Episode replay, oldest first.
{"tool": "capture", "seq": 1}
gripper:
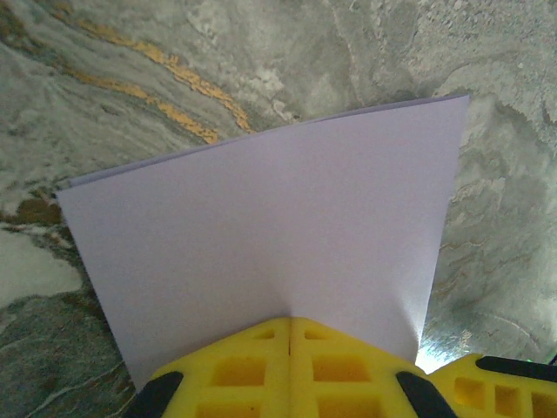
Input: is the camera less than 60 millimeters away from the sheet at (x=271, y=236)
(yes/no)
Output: no
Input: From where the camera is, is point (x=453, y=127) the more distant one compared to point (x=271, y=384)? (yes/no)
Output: yes
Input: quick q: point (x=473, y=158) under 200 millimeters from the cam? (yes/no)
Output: yes
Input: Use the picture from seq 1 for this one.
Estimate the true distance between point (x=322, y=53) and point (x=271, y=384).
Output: 66 millimeters
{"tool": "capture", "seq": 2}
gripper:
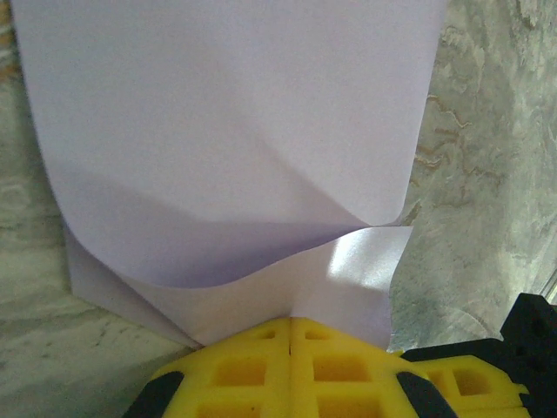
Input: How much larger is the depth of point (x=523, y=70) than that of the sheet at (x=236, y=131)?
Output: 106 millimeters
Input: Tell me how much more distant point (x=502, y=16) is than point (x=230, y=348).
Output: 66 millimeters
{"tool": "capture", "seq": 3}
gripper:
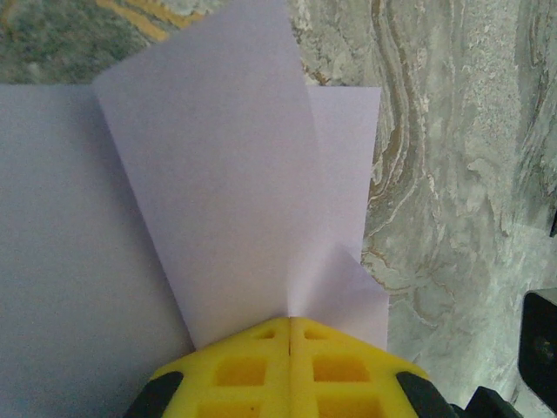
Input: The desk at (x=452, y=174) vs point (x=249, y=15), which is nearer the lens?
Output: point (x=249, y=15)
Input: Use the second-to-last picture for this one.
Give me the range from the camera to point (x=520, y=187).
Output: 228 millimeters
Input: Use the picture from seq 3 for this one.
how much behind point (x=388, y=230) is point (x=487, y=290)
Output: 121 millimeters
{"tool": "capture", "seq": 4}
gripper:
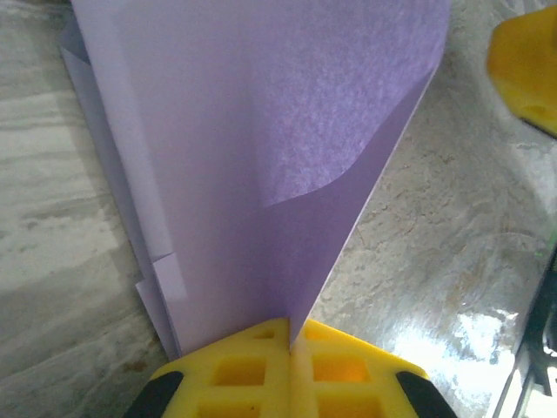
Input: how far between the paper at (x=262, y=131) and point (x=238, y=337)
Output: 54 millimeters
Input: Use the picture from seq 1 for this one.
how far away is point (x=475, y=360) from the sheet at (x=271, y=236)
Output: 110 millimeters
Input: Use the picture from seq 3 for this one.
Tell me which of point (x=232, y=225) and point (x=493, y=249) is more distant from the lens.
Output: point (x=493, y=249)
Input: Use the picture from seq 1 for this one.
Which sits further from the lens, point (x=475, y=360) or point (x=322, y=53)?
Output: point (x=475, y=360)
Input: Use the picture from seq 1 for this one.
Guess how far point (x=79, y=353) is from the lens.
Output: 63 millimeters
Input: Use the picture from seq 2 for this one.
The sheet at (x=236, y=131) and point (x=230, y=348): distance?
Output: 46 millimeters
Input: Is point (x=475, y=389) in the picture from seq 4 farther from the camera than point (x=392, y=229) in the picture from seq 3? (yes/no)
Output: yes
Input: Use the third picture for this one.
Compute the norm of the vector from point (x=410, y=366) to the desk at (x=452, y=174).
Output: 103 millimeters
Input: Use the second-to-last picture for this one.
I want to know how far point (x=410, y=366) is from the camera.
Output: 66 millimeters
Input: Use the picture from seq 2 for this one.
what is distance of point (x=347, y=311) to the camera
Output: 112 millimeters
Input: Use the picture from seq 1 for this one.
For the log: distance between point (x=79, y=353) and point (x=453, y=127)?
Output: 116 millimeters
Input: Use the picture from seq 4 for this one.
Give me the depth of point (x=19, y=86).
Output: 60 millimeters
